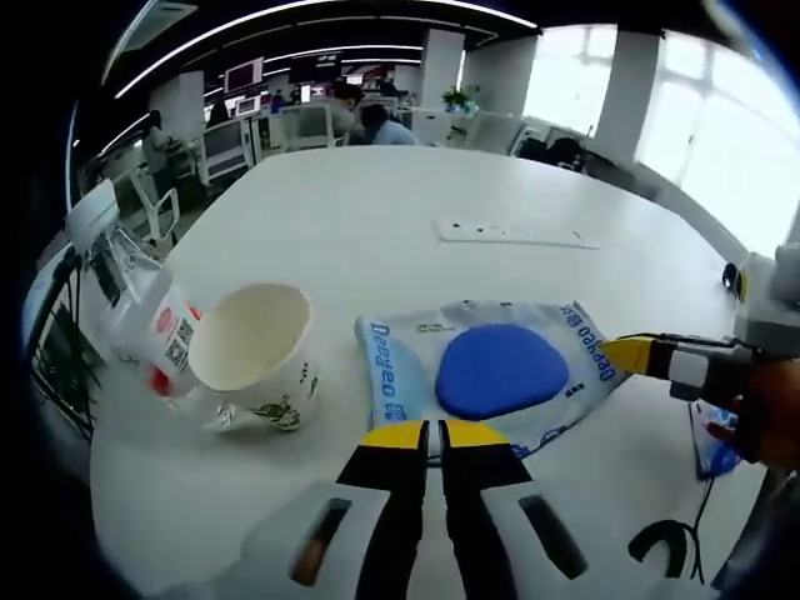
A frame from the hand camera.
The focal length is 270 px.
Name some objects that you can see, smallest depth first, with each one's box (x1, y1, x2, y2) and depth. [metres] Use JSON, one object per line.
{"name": "white paper cup", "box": [188, 284, 319, 431], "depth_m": 0.140}
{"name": "blue oval object", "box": [436, 324, 569, 420], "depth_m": 0.187}
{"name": "blue and white packet", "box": [355, 301, 628, 458], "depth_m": 0.192}
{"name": "white power strip", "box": [434, 220, 600, 250], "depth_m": 0.354}
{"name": "white office chair", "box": [464, 111, 526, 155], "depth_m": 1.398}
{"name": "white office chair", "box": [279, 102, 335, 151], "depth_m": 1.554}
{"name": "green potted plant", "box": [442, 86, 470, 111], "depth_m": 2.538}

